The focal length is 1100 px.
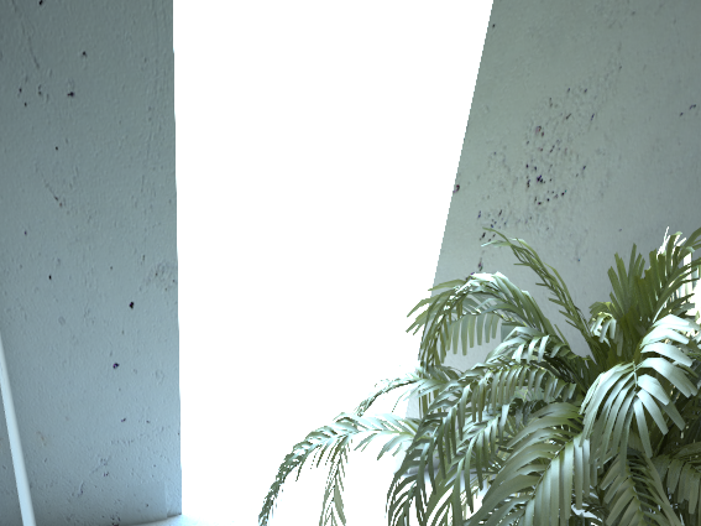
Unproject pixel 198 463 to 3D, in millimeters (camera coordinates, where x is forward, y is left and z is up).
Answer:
(3513, 495, -652)

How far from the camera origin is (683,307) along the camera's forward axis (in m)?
1.65

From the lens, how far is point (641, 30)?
2488 mm

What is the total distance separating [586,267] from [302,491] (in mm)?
1081

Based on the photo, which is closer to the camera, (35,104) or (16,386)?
(35,104)

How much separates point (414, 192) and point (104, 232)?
87 cm

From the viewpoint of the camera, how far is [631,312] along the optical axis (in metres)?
1.73

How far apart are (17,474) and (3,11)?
908 millimetres

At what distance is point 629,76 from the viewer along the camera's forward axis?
2.57 meters

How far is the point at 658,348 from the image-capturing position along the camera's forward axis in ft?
4.90

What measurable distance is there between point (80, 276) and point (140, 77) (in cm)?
53

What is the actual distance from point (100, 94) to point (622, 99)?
1.21 meters

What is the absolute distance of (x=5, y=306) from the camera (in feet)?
8.04

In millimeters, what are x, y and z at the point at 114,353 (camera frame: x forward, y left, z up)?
(2658, 581, -222)

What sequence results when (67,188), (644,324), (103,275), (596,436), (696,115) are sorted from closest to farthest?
(596,436), (644,324), (67,188), (103,275), (696,115)

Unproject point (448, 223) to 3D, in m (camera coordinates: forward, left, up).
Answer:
(2.71, -0.24, 0.09)

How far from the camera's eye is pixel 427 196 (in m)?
2.80

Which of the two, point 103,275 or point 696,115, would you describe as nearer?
point 103,275

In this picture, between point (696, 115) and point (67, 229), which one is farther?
point (696, 115)

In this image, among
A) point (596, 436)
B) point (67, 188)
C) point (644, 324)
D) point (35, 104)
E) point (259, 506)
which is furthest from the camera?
point (259, 506)

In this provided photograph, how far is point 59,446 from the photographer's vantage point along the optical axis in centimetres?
283

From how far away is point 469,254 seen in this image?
9.22ft

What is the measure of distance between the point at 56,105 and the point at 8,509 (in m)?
0.89
